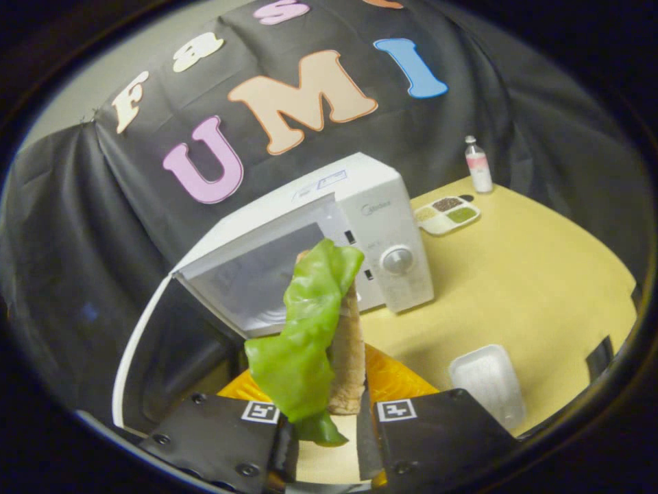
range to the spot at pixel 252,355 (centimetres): 6.4
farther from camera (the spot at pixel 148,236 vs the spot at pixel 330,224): spot at pixel 148,236
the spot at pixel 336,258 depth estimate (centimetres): 10.6
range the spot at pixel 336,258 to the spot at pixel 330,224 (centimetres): 19.6
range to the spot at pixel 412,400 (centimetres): 6.0
